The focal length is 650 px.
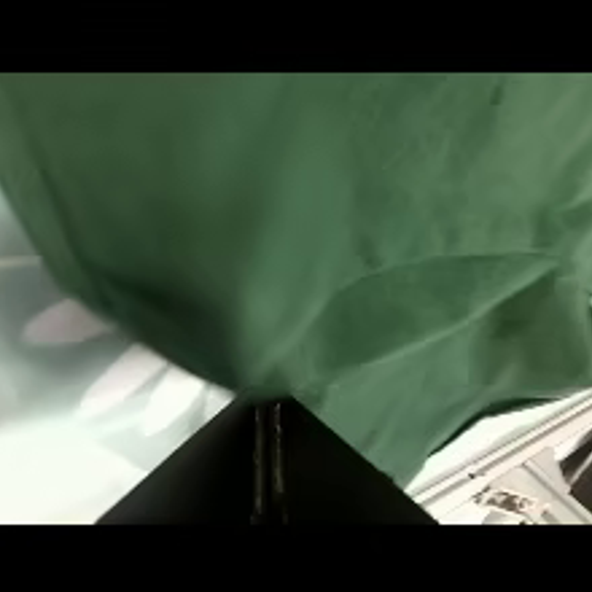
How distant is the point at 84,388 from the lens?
0.473ft

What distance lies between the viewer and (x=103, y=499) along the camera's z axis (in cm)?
17.7

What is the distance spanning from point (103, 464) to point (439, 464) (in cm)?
23.2

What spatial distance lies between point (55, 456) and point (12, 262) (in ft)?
0.20

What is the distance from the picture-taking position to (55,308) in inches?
4.94

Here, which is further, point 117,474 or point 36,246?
point 117,474

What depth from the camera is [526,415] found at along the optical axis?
0.40 metres

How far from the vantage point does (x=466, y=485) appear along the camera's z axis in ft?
1.27

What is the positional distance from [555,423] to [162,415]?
14.41 inches

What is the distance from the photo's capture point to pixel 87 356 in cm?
13.9

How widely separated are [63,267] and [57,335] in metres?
0.02

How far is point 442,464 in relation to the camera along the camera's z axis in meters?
0.36

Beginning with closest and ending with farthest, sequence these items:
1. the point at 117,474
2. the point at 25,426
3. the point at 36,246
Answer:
the point at 36,246
the point at 25,426
the point at 117,474

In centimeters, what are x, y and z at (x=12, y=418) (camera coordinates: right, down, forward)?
(-6.1, 2.6, 13.7)

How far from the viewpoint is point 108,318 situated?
0.447 ft

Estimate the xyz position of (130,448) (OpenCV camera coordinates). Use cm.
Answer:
(-4.4, 4.0, 16.9)

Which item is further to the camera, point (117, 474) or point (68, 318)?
point (117, 474)

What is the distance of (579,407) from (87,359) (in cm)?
44.0

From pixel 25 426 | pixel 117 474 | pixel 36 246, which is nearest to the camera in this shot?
pixel 36 246

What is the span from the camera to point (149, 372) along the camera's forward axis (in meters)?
0.15

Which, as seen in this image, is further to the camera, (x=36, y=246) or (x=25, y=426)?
(x=25, y=426)

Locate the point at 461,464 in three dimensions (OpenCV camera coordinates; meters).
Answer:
(0.097, 0.099, 0.380)
